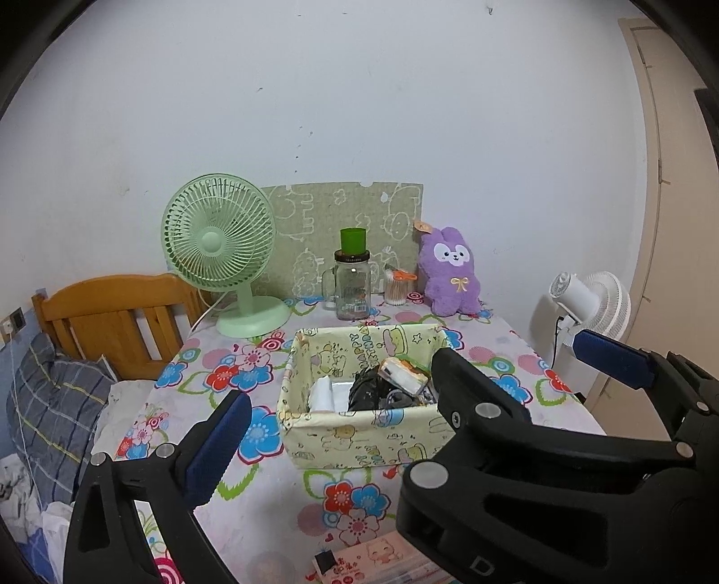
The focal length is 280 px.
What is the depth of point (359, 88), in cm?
48.5
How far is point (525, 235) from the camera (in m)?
0.699
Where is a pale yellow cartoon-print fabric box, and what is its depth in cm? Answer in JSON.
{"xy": [383, 436], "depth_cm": 24.8}
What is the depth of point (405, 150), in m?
0.570
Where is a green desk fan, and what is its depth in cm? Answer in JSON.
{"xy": [218, 223], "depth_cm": 38.3}
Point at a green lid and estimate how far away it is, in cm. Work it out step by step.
Location: (353, 238)
Edge pixels: (352, 227), (353, 255)
Span in the image = sqrt((353 - 352)^2 + (255 - 227)^2) = 28 px
Actual span: about 5.4 cm
Depth = focal length * actual span / span in the image = 280 * 5.4 / 28 = 54.0 cm
